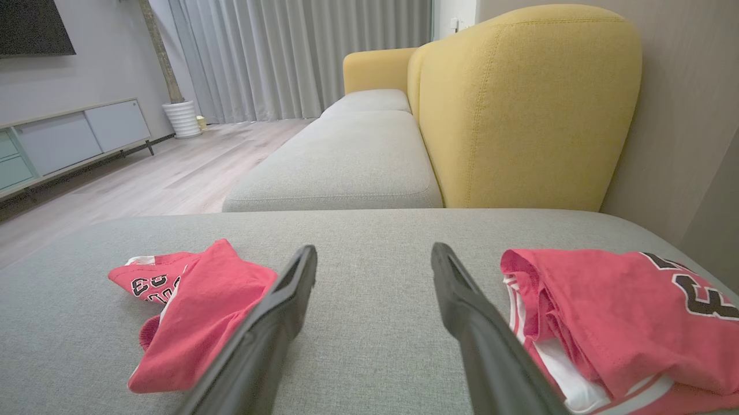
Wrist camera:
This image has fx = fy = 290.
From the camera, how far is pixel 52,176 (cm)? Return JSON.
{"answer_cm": 178.9}

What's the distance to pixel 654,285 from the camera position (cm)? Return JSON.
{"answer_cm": 24.5}

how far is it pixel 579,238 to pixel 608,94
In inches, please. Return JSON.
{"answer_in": 11.2}

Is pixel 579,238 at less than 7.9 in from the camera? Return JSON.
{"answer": false}

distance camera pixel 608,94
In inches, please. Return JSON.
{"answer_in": 18.6}

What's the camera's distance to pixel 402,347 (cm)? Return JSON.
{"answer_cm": 25.6}

